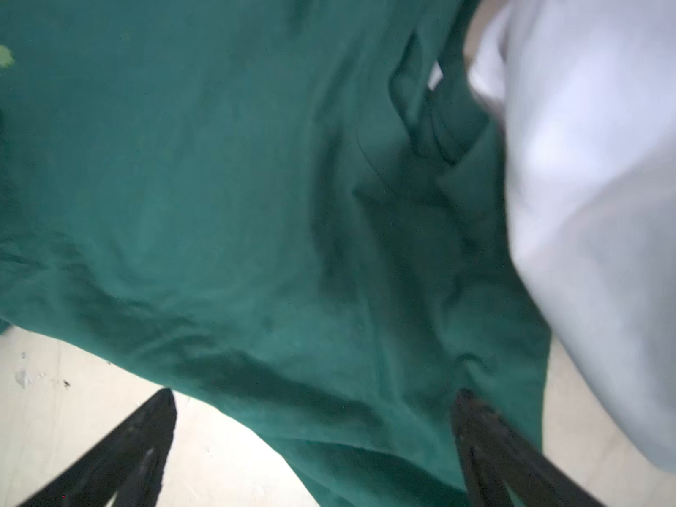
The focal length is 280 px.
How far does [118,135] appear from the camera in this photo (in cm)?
22.4

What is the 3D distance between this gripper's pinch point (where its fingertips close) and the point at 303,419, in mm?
92

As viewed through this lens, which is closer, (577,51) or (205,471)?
(577,51)

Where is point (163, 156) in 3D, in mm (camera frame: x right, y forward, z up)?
(-137, 211, 71)

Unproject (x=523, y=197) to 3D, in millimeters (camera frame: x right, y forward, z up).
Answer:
(79, 130, 23)

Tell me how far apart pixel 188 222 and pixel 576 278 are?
223 mm

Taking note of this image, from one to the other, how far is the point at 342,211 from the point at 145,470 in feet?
0.47

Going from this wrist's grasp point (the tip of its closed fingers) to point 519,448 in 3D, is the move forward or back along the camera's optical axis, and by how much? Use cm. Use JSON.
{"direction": "back", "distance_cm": 2.0}

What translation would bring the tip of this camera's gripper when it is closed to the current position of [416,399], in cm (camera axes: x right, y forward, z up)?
(5.2, 7.0, -2.7)

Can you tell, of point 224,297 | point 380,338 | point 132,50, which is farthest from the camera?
point 132,50

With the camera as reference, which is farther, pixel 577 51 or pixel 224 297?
pixel 224 297

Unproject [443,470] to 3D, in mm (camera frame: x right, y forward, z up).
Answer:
(58, 166, -114)

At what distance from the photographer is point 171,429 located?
0.09 m

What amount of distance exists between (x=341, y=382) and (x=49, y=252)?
0.927ft

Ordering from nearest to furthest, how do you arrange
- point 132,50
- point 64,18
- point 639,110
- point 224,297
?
point 639,110 → point 224,297 → point 132,50 → point 64,18

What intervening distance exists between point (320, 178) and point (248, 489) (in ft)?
0.67

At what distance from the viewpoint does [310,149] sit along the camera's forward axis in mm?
183

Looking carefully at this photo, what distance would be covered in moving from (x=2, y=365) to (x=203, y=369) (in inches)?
9.80

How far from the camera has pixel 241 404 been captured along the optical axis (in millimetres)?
177

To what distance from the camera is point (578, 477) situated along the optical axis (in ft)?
0.51

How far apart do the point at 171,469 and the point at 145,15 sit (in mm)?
340

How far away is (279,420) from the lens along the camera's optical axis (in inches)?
6.86

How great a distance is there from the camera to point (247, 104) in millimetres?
194

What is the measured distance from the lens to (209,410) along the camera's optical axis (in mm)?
200

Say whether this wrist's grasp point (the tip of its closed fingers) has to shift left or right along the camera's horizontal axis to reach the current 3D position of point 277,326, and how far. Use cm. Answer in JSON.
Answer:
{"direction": "left", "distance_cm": 3.1}

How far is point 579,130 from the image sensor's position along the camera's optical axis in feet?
0.36

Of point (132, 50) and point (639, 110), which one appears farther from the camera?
point (132, 50)
